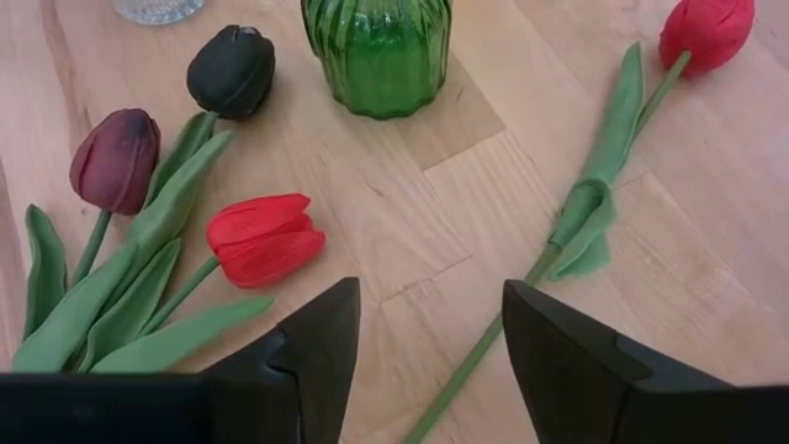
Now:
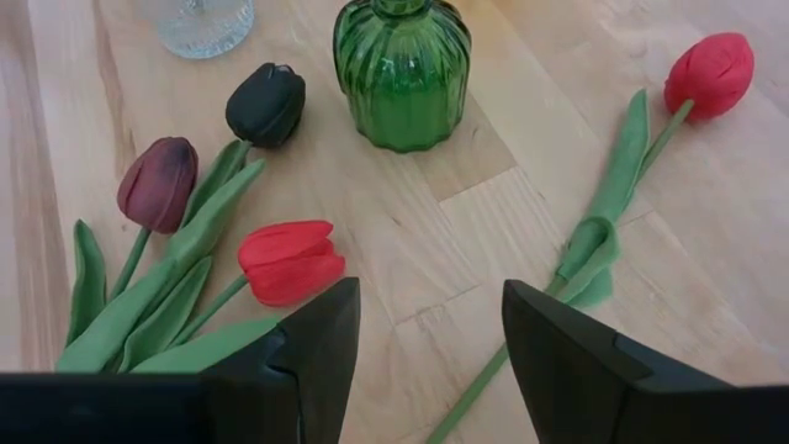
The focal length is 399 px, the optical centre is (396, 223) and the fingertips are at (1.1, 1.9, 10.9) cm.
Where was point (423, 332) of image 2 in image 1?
[411, 308]
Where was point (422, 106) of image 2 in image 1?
[401, 66]
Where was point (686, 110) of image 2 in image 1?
[682, 63]
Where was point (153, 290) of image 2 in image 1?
[117, 275]
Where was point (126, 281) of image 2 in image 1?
[87, 267]
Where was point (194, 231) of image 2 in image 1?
[158, 211]
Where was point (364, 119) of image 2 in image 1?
[339, 83]
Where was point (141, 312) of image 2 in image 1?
[105, 300]
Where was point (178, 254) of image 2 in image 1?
[142, 236]
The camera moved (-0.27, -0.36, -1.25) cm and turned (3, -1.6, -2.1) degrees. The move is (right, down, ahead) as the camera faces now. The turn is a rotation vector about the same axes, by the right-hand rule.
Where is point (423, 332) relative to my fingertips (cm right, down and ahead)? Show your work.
In image 1: (411, 308)
Lens distortion: small
Corrected for the turn = (411, 308) rotated by (-3, 1.6, 2.1) degrees = (419, 331)
Shift in x = 419 − 423 = -4 px, too small to triangulate
Depth by eye ≈ 17.9 cm
Right of the camera = (x − centre x) × depth / focal length = (423 − 396) × 17.9 / 399 = 1.2 cm
Down from the camera = (y − centre y) × depth / focal length = (332 − 223) × 17.9 / 399 = 4.9 cm
Offset = (right, down, depth) − fingertips = (1.2, 4.9, 17.9) − (1.1, 1.9, 10.9) = (0.1, 3.0, 7.0) cm
Would the fingertips close on that exact spot? no
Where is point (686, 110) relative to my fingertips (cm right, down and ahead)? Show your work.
In image 1: (682, 63)
Lens distortion: small
Corrected for the turn = (682, 63) rotated by (-3, 1.6, 2.1) degrees = (699, 94)
Shift in y = 94 − 110 = -16 px
Pixels from centre = 94 − 223 = -129 px
Depth = (focal length × move down − pixels from centre × move ahead) / shift = (399 × (-0.36) − (-129) × (-1.25)) / (-16) = (-143.64 − 161.25) / (-16) = -304.89 / (-16) = 19.1 cm
Right of the camera = (x − centre x) × depth / focal length = (686 − 396) × 19.1 / 399 = 13.9 cm
Down from the camera = (y − centre y) × depth / focal length = (110 − 223) × 19.1 / 399 = -5.4 cm
Offset = (right, down, depth) − fingertips = (13.9, -5.4, 19.1) − (1.1, 1.9, 10.9) = (12.8, -7.3, 8.2) cm
Would the fingertips close on that exact spot? no
